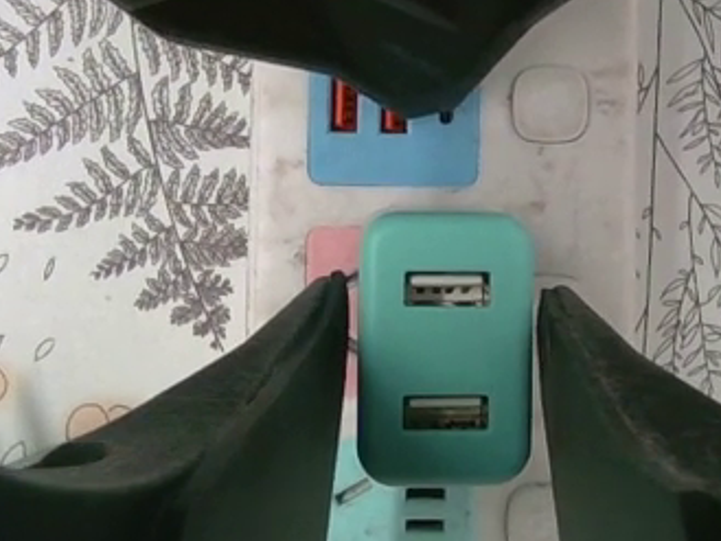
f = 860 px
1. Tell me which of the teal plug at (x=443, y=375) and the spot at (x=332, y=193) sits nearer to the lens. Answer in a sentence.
The teal plug at (x=443, y=375) is in front.
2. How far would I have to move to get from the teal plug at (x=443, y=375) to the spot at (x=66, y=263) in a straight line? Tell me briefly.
About 4.4 inches.
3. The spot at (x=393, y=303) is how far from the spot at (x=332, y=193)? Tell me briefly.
2.0 inches
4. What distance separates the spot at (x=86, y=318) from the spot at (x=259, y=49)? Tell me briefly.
Estimated: 4.2 inches.
